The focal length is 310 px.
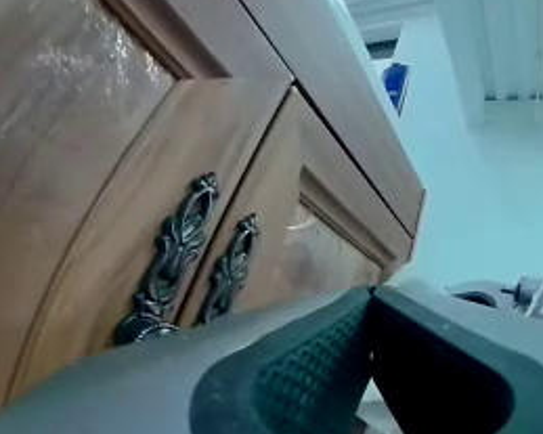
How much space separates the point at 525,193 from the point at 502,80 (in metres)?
1.296

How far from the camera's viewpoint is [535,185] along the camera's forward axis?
7.947 ft

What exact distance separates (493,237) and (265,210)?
312.1 cm

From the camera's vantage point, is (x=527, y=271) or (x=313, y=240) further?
(x=527, y=271)

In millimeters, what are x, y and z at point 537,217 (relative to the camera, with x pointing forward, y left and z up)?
(2339, -2437, -134)

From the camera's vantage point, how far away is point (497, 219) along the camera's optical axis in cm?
255.8

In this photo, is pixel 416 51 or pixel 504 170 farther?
pixel 416 51

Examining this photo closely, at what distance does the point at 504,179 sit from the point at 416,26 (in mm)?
3075

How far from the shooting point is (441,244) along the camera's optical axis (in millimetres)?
2800

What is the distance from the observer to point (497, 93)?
2766 mm

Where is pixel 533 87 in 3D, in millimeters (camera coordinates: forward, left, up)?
(2432, -2772, 1298)

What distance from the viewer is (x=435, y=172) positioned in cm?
306.8

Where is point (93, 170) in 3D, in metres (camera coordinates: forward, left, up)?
(0.121, 0.069, 0.015)

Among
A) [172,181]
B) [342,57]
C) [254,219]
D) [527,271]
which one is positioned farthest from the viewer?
[527,271]

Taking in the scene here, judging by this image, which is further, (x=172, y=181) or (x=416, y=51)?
(x=416, y=51)

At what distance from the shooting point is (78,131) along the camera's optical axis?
4.51 inches

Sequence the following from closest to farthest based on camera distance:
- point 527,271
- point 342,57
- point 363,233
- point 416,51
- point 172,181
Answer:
point 172,181 < point 342,57 < point 363,233 < point 527,271 < point 416,51

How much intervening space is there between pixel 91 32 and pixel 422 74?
4443 millimetres

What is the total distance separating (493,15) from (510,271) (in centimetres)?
239.0

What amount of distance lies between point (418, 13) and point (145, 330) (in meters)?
5.611

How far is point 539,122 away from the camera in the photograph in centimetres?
254.4

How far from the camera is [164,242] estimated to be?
0.137 meters

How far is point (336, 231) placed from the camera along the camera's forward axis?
0.257m
